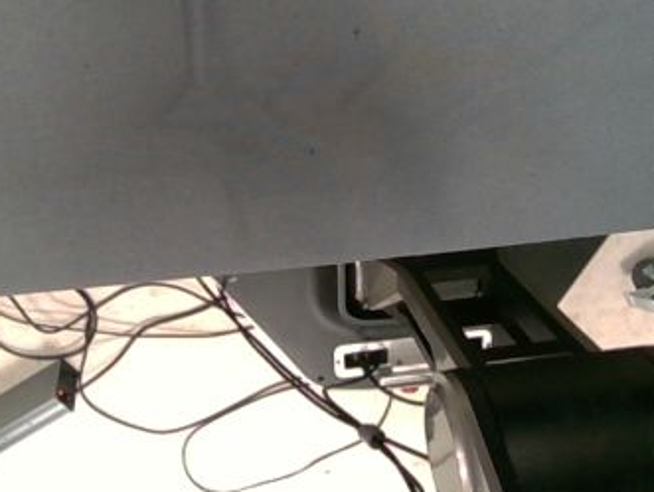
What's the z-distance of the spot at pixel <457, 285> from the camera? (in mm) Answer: ~863 mm.
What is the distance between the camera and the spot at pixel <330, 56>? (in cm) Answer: ~21.1 cm.
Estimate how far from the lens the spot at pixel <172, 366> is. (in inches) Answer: ~54.5 in.
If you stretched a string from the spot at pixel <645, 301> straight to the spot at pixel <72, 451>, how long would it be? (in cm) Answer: ~108.3 cm.
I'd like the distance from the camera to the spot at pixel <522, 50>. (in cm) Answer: ~22.1 cm.
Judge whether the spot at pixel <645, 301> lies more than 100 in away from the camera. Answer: No.
